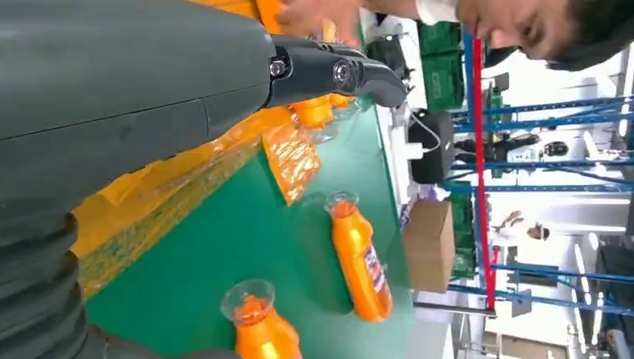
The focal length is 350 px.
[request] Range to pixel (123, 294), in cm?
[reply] 29.0 centimeters.
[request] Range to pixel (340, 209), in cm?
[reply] 56.5 centimeters.
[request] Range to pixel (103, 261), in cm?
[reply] 27.5 centimeters.
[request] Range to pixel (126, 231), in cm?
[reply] 29.3 centimeters.
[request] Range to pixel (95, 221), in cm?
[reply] 27.2 centimeters.
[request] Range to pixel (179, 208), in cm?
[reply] 34.0 centimeters.
